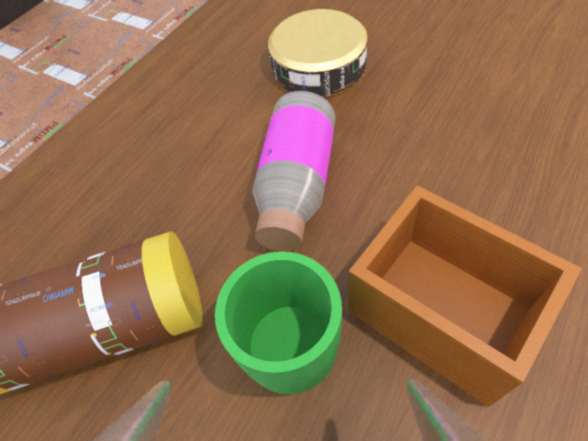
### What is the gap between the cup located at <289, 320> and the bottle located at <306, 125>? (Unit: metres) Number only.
0.028

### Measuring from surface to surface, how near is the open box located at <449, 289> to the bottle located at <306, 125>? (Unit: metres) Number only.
0.044

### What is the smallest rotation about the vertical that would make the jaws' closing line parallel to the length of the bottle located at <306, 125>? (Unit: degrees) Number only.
80

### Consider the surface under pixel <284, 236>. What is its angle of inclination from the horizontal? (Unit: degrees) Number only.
90

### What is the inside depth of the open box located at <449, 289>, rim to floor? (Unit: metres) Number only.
0.048

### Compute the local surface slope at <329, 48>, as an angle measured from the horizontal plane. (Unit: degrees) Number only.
0

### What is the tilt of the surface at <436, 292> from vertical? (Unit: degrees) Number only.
90

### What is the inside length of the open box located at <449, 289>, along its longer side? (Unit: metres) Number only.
0.078

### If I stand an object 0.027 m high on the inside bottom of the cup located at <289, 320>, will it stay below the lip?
Yes.

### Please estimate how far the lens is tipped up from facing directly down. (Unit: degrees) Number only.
34

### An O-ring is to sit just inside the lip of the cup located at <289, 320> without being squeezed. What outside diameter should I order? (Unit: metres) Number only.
0.052

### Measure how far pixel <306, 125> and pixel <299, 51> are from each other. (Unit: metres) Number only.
0.098

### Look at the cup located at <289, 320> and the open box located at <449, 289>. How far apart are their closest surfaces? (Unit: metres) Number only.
0.011

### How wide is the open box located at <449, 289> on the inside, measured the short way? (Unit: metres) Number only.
0.055

